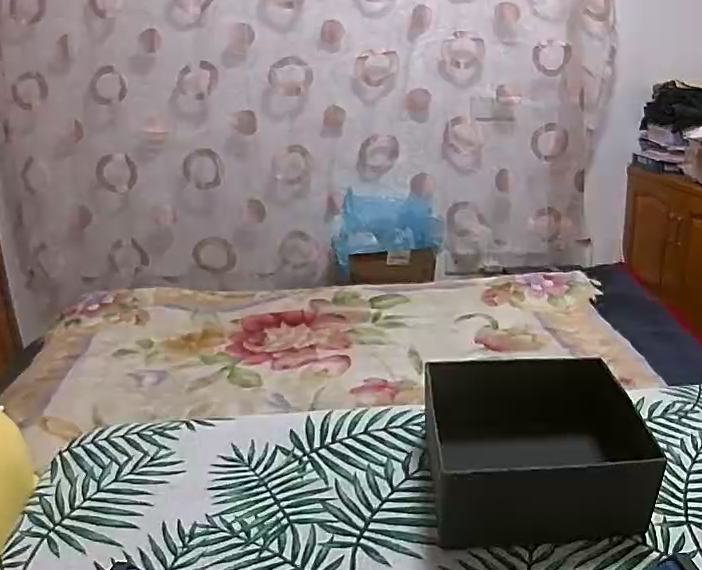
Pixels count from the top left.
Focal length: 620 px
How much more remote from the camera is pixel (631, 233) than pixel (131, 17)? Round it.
Around 1 ft.

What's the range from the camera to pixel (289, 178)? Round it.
Around 7 ft.

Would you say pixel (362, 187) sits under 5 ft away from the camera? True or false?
False.

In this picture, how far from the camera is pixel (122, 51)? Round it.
Around 7 ft.

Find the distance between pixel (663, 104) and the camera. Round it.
Around 7 ft.

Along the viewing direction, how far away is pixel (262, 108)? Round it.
Around 7 ft.

